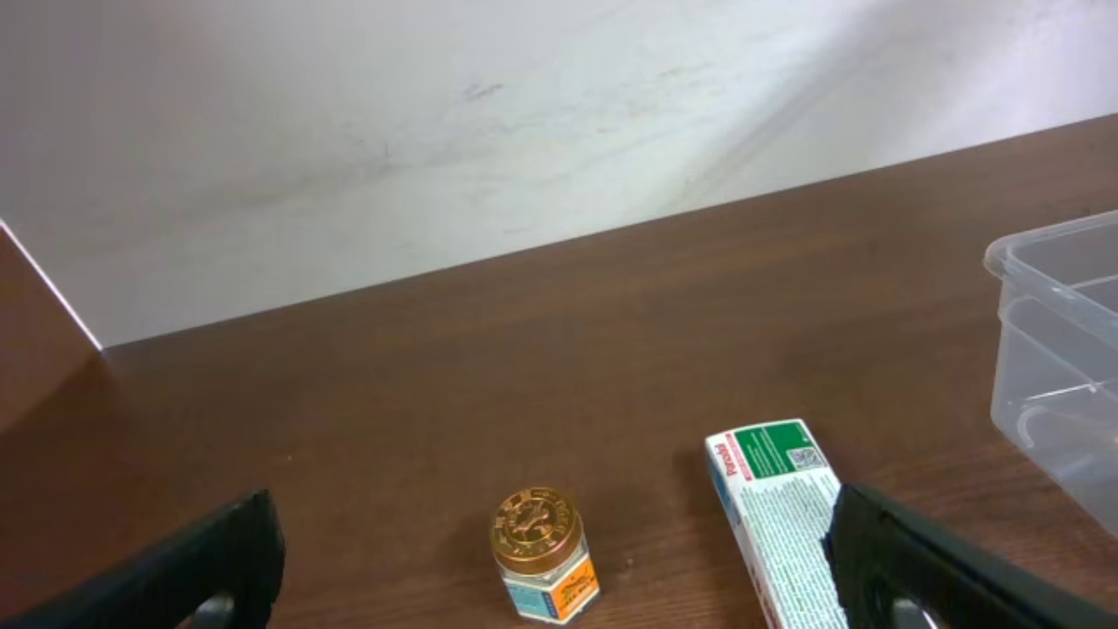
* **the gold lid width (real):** 0.040 metres.
